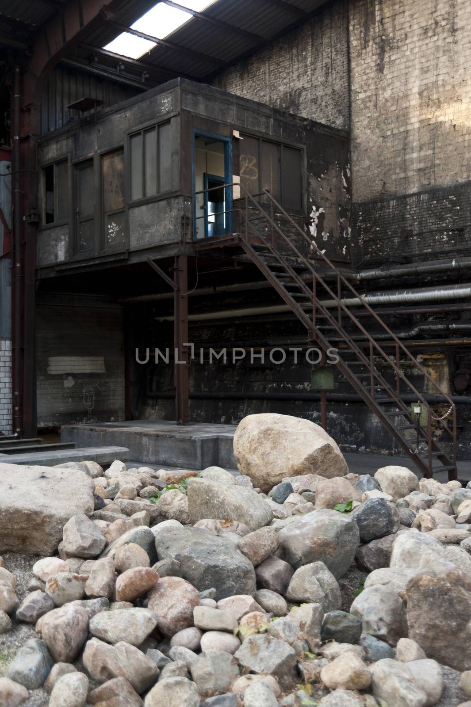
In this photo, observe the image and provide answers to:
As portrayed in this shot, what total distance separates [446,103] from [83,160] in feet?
25.1

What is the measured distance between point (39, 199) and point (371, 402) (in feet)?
33.0

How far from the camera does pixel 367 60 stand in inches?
607

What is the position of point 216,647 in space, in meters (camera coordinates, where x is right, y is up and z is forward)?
(-0.11, -1.63, 3.88)

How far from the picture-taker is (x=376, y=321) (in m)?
14.4

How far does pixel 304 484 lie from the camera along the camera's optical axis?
7.03 meters

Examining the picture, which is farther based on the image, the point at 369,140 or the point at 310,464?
the point at 369,140

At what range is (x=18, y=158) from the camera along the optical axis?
16.2 metres

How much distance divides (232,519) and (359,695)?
2.14 metres

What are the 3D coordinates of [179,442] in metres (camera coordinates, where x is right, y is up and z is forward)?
(-0.90, -1.43, 11.17)

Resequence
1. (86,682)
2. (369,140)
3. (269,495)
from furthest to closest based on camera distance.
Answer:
(369,140) → (269,495) → (86,682)

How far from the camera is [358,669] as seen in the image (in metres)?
3.58

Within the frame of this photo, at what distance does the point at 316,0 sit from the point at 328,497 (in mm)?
13641

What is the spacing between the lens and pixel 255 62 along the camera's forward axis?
17891 mm

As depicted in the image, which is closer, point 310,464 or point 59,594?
point 59,594

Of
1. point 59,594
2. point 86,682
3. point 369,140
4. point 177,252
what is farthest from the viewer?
point 369,140

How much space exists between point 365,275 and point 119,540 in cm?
1001

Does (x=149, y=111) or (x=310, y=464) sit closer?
(x=310, y=464)

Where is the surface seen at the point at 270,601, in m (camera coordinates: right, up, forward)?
(0.22, -1.58, 4.46)

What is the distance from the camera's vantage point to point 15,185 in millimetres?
16094

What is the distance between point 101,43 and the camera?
1686 centimetres

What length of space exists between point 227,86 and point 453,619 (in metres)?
17.1

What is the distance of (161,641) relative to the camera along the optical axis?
4.11 meters
